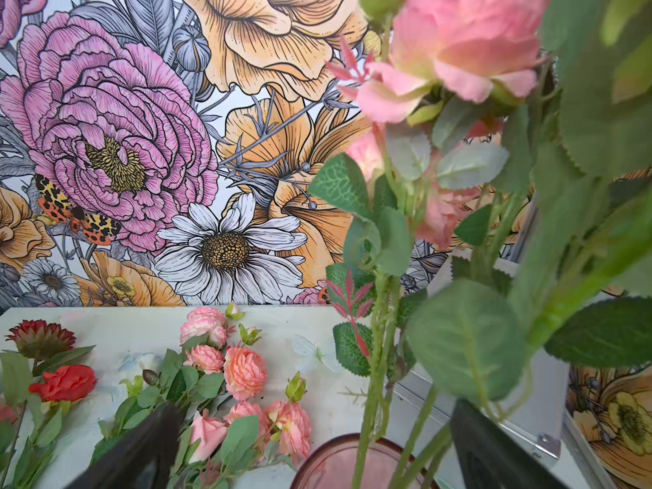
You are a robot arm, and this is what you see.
### Annotating this image, I draw a line starting at the gripper and ending at the pink rose seen at (245, 365). Does it head right or left?
left

### If the pink rose seen at (245, 365) were put where the pink vase is and the pink vase where the pink rose seen at (245, 365) is, would the pink vase be moving toward the camera?
no

### If this photo were converted to a disparity image with closer points shown lighter, which would be darker, the pink rose seen at (245, 365) or the pink vase?
the pink rose

